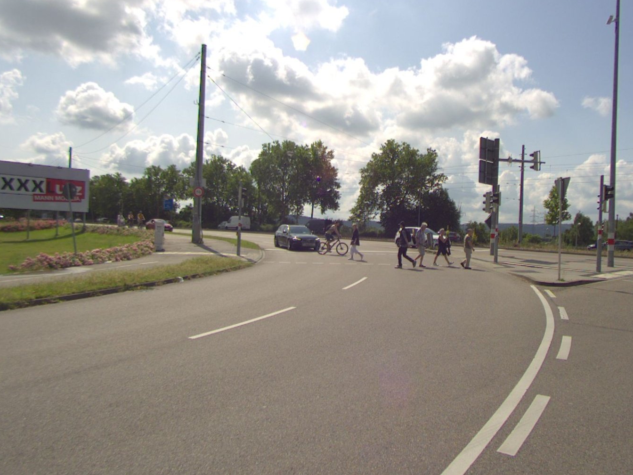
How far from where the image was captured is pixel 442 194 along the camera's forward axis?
6381cm

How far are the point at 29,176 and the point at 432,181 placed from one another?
165 ft

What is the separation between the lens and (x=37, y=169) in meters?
45.9

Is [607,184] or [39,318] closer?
[39,318]

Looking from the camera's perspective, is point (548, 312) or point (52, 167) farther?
point (52, 167)

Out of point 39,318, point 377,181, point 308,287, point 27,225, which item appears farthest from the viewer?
point 377,181

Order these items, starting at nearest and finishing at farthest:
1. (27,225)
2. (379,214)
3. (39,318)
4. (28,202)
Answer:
(39,318)
(28,202)
(27,225)
(379,214)

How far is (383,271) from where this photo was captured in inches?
636

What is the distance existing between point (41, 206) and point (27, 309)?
1710 inches

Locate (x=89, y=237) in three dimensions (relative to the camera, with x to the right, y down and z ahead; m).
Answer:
(-18.47, 0.00, 38.66)

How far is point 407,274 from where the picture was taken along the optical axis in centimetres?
1527

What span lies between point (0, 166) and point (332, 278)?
42942 mm

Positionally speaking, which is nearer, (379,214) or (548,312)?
(548,312)

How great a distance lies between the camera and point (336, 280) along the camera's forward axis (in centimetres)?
1330

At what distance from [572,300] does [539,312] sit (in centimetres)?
202

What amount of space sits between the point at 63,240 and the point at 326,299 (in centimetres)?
3470

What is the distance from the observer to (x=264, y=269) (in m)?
16.2

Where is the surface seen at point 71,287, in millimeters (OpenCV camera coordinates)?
(-5368, 1045, 10432)

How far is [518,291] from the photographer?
37.3 ft

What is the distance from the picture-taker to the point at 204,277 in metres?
13.7

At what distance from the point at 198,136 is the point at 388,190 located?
152ft

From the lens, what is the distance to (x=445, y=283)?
12.8 metres

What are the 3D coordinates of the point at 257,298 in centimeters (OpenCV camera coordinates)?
(-124, 125, 989)
